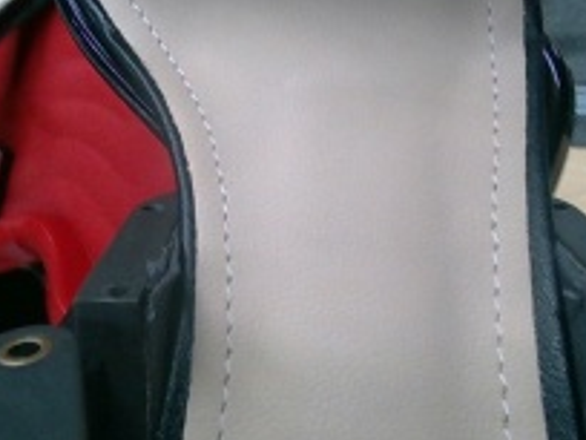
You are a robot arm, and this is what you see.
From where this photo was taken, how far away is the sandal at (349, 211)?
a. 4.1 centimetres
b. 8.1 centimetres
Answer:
b
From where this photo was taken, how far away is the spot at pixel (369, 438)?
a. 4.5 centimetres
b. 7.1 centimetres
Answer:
b
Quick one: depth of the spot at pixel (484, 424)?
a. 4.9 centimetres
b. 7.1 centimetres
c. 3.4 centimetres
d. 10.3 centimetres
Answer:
b
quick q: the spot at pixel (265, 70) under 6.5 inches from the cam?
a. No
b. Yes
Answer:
b
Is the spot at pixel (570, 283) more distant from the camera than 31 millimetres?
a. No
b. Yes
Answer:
b
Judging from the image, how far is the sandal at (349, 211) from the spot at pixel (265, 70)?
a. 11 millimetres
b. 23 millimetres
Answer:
b
